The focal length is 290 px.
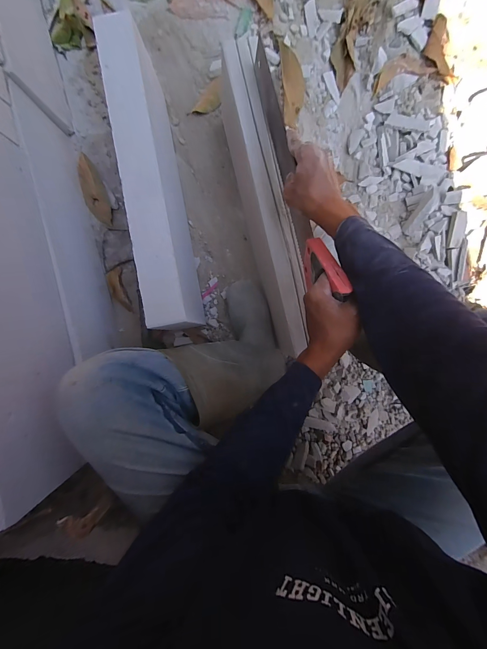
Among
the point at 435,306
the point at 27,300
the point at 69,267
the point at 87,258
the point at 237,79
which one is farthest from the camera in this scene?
the point at 87,258

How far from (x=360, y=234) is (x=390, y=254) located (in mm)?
44

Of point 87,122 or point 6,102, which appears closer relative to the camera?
point 6,102

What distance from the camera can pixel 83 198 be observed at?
2.370 ft

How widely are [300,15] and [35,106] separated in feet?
2.228

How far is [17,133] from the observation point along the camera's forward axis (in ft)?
1.776

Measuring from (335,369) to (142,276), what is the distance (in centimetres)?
50.2

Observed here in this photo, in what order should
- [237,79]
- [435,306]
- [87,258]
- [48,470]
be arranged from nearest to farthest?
[435,306], [48,470], [237,79], [87,258]

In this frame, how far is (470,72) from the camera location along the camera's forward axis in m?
0.720

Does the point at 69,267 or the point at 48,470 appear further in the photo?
the point at 69,267

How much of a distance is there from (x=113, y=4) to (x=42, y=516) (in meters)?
1.140

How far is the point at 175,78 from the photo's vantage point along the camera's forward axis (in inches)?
28.75

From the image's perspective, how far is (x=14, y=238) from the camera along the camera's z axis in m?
0.470

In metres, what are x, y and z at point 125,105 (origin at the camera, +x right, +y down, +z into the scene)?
(-0.214, -0.398, 0.523)

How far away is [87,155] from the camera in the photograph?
72.8 cm

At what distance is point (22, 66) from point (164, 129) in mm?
299

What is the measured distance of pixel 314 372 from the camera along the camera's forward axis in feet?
1.240

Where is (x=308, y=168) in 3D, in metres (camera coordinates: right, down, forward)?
(0.088, -0.211, 0.390)

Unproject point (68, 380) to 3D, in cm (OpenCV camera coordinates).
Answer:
(-21.5, 6.8, 35.3)

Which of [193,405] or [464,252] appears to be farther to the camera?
[464,252]

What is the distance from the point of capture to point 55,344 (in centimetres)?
50.8

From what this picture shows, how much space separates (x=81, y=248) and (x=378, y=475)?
2.425 feet

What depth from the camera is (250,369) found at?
1.932ft
